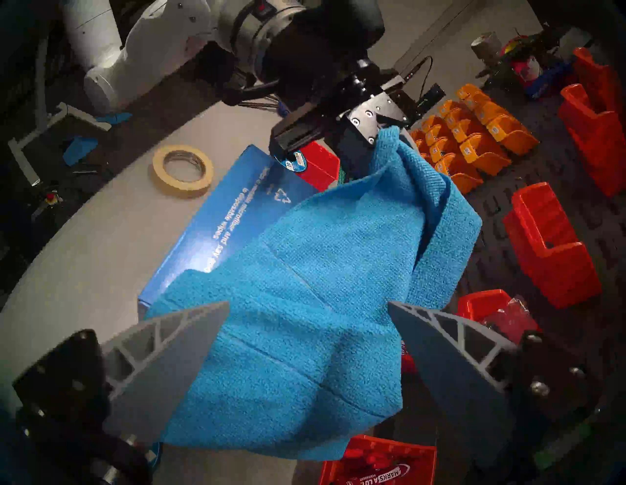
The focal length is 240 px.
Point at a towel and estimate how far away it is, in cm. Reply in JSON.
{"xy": [298, 374], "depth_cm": 13.4}
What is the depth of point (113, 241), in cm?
32.6
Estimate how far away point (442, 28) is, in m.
1.575
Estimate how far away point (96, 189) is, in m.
1.153
